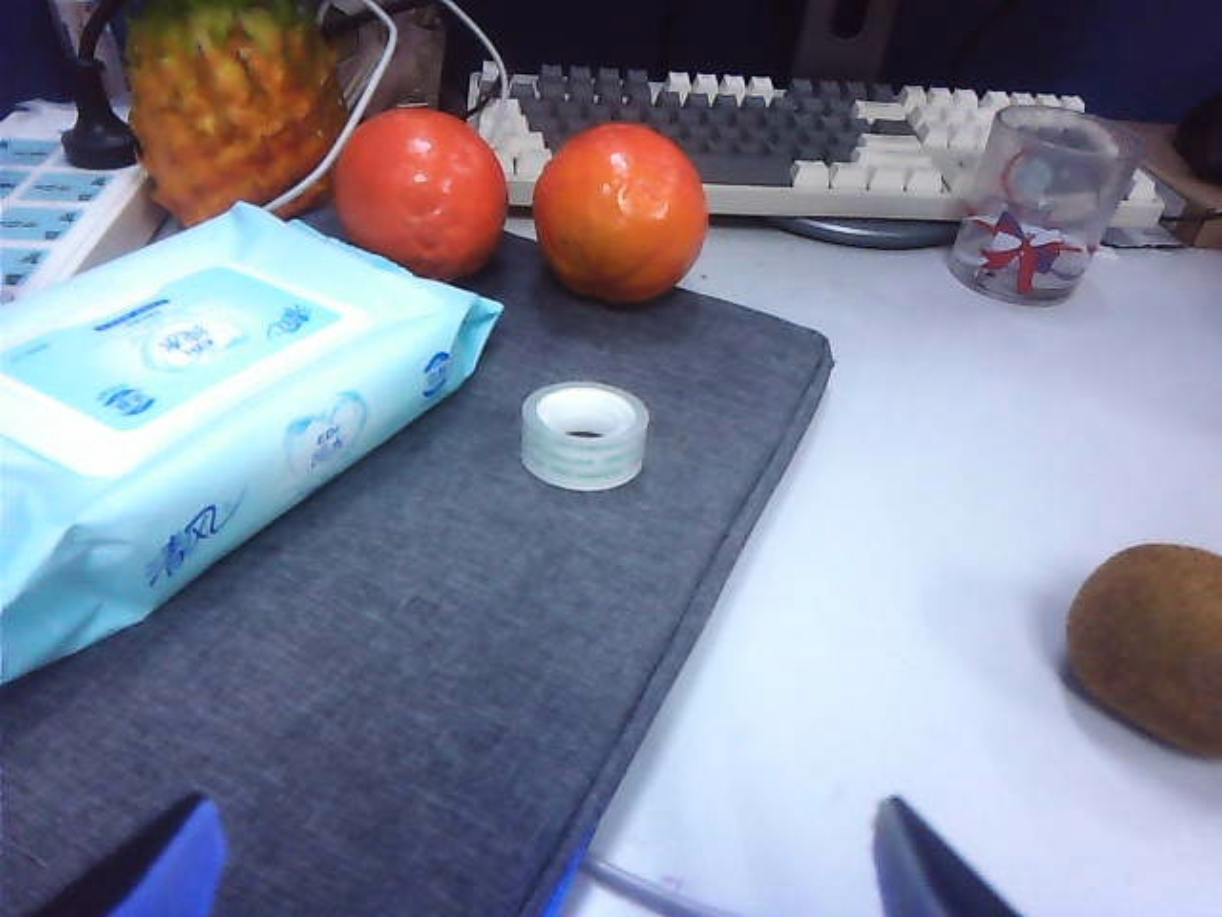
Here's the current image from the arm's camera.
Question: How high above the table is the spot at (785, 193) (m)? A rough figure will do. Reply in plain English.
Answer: Its height is 0.03 m.

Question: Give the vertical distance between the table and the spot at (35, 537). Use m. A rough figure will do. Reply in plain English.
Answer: Its height is 0.06 m.

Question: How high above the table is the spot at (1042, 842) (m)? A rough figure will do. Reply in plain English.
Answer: Its height is 0.00 m.

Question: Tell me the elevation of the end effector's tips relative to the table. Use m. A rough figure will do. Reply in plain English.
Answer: The drop is 0.14 m.

